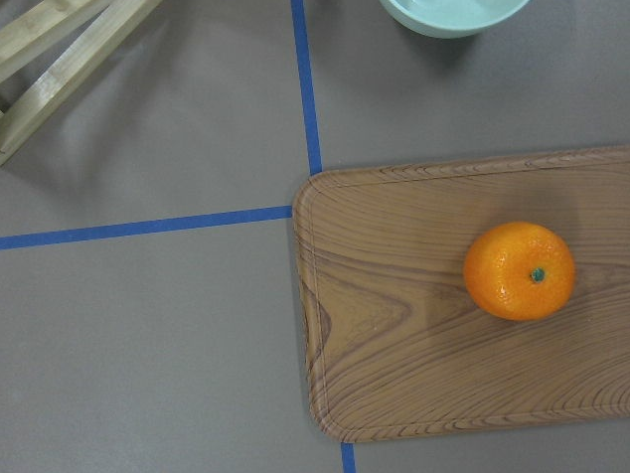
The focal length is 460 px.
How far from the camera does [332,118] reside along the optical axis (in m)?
0.378

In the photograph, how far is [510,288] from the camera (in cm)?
32.0

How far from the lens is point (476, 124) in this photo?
37.8 cm

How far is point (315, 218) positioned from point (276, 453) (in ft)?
0.634

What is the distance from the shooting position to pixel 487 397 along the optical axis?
36.7 cm

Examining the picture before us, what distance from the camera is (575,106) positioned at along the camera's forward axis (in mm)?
378

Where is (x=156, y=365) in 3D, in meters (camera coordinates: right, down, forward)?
(-0.129, 0.105, 0.375)

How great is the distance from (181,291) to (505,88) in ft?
1.024

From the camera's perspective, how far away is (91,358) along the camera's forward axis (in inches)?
14.76

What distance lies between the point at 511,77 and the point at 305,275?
234mm

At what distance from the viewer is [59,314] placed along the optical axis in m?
0.375

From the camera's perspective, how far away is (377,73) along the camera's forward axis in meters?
0.378

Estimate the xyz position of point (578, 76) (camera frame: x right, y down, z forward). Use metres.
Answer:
(0.217, -0.132, 0.378)

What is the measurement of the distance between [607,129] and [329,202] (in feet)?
0.778

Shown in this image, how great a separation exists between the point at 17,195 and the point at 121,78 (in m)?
0.128

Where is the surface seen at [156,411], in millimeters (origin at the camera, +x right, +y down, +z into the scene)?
(-129, 142, 375)

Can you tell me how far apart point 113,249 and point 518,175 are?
0.331 meters

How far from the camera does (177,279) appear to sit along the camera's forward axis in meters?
0.376
